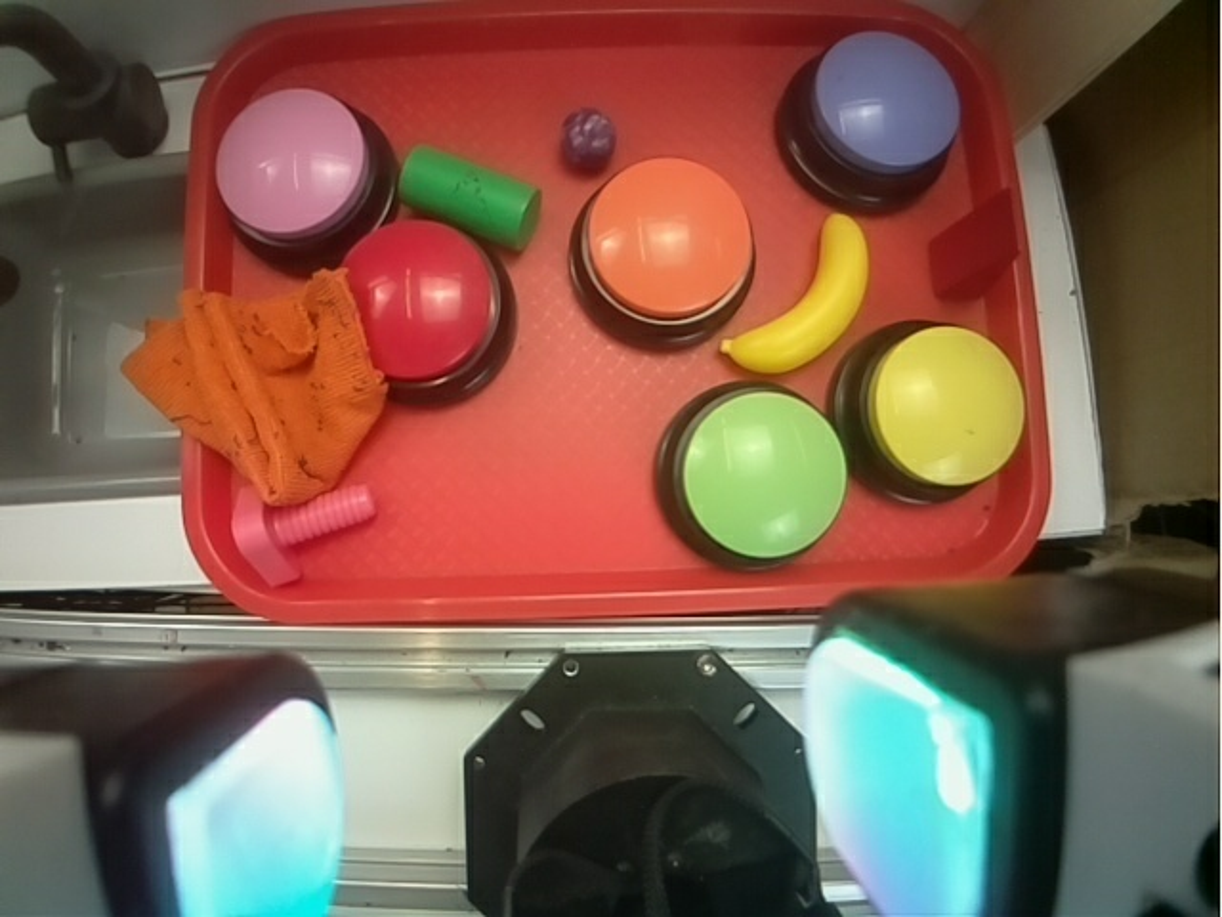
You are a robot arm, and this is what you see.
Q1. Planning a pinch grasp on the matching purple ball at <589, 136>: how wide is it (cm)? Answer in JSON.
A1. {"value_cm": 2.6}

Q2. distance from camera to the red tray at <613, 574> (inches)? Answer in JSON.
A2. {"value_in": 11.7}

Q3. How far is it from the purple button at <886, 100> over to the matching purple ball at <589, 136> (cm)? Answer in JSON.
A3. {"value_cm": 14.0}

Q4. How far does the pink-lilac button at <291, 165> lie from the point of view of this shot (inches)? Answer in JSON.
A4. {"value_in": 10.9}

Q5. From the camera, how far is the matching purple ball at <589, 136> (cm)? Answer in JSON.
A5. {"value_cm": 28.7}

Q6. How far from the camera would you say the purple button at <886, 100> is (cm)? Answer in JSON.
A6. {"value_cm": 28.0}

